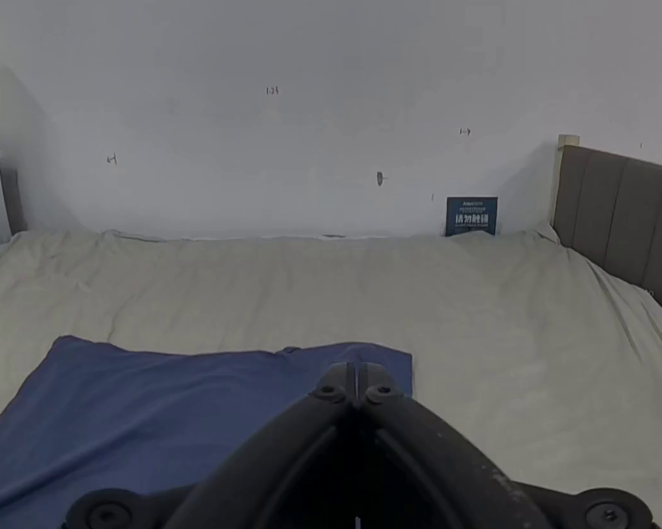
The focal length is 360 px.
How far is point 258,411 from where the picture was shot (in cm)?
46.4

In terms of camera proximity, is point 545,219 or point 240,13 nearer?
point 240,13

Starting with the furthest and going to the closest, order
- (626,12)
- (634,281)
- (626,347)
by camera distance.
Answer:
(626,12), (634,281), (626,347)

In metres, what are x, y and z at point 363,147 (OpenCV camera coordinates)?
(0.098, -0.363, 1.080)

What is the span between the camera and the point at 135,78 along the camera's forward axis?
1.037m

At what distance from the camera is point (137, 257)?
3.175 feet

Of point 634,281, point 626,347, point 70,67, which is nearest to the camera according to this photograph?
point 626,347

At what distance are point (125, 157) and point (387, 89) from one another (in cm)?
95.9

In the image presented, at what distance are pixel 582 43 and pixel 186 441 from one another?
1.484m

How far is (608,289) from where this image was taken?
0.620 meters

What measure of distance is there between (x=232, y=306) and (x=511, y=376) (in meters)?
0.535

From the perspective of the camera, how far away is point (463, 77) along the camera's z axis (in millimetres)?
965

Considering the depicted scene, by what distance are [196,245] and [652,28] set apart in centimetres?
183.7

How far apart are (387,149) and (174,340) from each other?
2.699 ft

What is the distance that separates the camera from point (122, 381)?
1.630ft

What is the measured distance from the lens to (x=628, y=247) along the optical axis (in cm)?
62.9

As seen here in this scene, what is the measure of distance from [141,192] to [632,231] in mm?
1496

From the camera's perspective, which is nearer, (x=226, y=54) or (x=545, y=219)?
(x=226, y=54)

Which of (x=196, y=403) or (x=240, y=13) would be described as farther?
(x=240, y=13)

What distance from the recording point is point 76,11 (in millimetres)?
936

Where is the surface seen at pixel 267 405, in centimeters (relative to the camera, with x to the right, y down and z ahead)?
(-8.9, 19.6, 47.4)

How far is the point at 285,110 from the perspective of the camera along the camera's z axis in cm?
105.3

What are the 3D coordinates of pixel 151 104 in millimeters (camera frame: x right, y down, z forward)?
(-636, -526, 1071)
